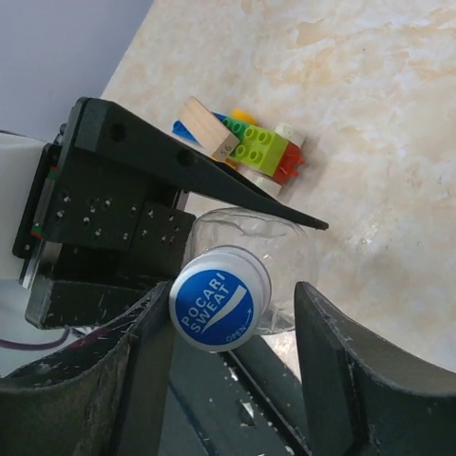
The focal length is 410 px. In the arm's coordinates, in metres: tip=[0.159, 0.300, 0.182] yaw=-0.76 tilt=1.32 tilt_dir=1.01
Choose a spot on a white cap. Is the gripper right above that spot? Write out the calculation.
White cap: pixel (221, 285)
Where the gripper would land: (394, 336)
Offset right in the picture ≈ 0.010 m (measured parallel to the ground, though from here the point appears left of the landing spot)
Offset up in the picture ≈ -0.005 m (measured parallel to the ground, though from here the point appears above the landing spot)
Picture right, in the arm's axes = (cos(yaw), sin(yaw)) = (cos(-0.76), sin(-0.76)) = (0.725, -0.689)
Picture up, in the arm's axes = (-sin(yaw), cos(yaw)) = (0.689, 0.725)
Move = offset right × picture right + offset up × picture up = 0.010 × (0.725, -0.689) + (-0.005) × (0.689, 0.725) = (0.004, -0.011) m
Goal = tip + move = (0.159, 0.300) + (0.004, -0.011) = (0.163, 0.289) m
Length of the move = √(0.004² + (-0.011)²) = 0.012 m
Lined up (within 0.02 m)? 0.012 < 0.02, so yes
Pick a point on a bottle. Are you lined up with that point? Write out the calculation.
Bottle: pixel (256, 284)
Where the gripper would land: (394, 336)
Offset right in the picture ≈ 0.018 m (measured parallel to the ground, though from here the point appears left of the landing spot)
Offset up in the picture ≈ -0.005 m (measured parallel to the ground, though from here the point appears above the landing spot)
Picture right, in the arm's axes = (cos(yaw), sin(yaw)) = (cos(-0.76), sin(-0.76)) = (0.725, -0.689)
Picture up, in the arm's axes = (-sin(yaw), cos(yaw)) = (0.689, 0.725)
Move = offset right × picture right + offset up × picture up = 0.018 × (0.725, -0.689) + (-0.005) × (0.689, 0.725) = (0.010, -0.016) m
Goal = tip + move = (0.159, 0.300) + (0.010, -0.016) = (0.169, 0.284) m
Length of the move = √(0.010² + (-0.016)²) = 0.019 m
Lined up (within 0.02 m)? 0.019 < 0.02, so yes
